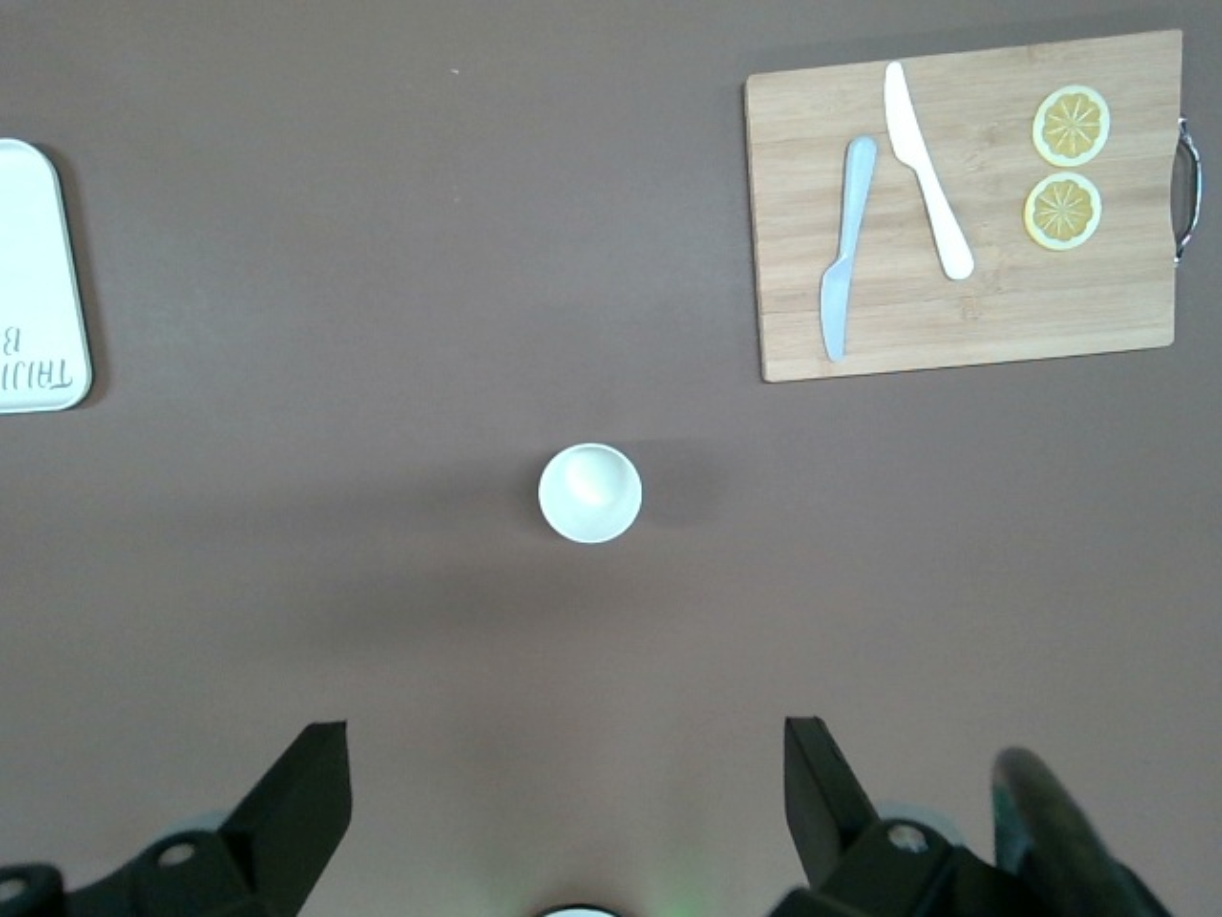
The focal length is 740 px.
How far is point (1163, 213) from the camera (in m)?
0.581
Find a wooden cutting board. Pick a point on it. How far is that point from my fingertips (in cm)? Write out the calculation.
Where the fingertips would meet: pixel (566, 730), depth ~ 16.4 cm
Wooden cutting board: pixel (1100, 297), depth ~ 59.1 cm
Forward = object depth - fingertip depth = 59.1 - 16.4 = 42.7 cm
Right of the fingertips ~ 40.3 cm
Down from the fingertips ~ -19.3 cm
Distance = sqrt(forward**2 + right**2 + down**2) = sqrt(42.7**2 + 40.3**2 + (-19.3)**2) = 61.8 cm
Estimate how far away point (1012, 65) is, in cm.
56.6
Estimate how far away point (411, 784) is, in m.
0.678
